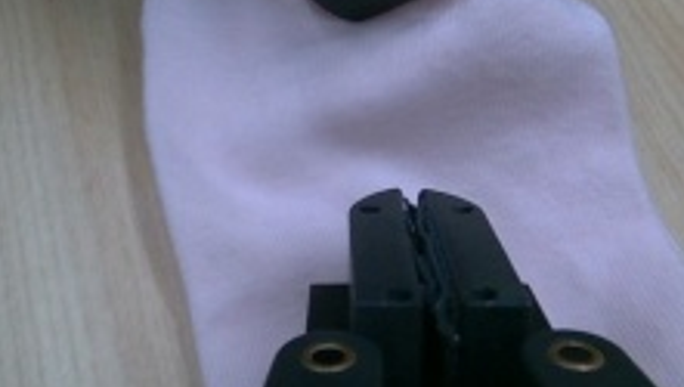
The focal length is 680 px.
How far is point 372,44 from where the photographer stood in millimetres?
108

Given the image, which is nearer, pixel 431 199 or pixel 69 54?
pixel 431 199

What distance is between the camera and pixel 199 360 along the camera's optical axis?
0.103m

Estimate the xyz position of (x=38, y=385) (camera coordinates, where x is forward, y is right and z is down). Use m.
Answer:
(0.104, -0.047, 0.030)

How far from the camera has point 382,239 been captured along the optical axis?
3.13 inches

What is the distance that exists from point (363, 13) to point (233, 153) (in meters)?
0.030

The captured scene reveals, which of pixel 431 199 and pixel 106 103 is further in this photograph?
pixel 106 103

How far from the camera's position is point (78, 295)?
111 millimetres

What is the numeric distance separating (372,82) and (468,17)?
18 millimetres

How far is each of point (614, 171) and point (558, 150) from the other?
0.010 meters

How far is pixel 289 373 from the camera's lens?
0.060 m

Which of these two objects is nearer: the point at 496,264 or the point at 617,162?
the point at 496,264

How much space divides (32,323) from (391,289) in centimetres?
6.9

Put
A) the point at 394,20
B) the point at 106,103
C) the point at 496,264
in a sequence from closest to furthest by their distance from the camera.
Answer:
the point at 496,264 < the point at 394,20 < the point at 106,103

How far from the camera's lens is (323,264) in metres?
0.103

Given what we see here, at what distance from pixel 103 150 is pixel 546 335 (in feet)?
0.298

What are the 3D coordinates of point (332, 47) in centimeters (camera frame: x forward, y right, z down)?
(11.0, -0.1, -2.4)

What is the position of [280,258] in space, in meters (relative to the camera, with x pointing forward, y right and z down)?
(0.103, -0.009, 0.010)

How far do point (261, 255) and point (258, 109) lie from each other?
25mm

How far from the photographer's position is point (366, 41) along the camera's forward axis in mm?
108

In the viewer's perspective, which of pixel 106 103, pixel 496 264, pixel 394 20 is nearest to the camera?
pixel 496 264

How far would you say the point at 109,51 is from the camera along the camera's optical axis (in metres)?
0.136

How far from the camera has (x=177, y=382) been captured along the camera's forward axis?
0.104 m
